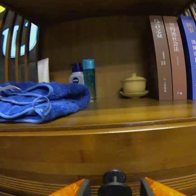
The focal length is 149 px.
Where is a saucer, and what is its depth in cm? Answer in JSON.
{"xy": [134, 95], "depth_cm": 41.3}
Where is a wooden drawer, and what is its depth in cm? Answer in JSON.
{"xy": [116, 154], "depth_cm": 16.8}
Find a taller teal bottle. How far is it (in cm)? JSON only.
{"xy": [89, 77], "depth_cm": 41.6}
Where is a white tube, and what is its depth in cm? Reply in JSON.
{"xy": [43, 70], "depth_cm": 40.7}
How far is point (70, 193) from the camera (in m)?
0.111
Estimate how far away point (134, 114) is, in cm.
21.4
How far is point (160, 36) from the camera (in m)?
0.303
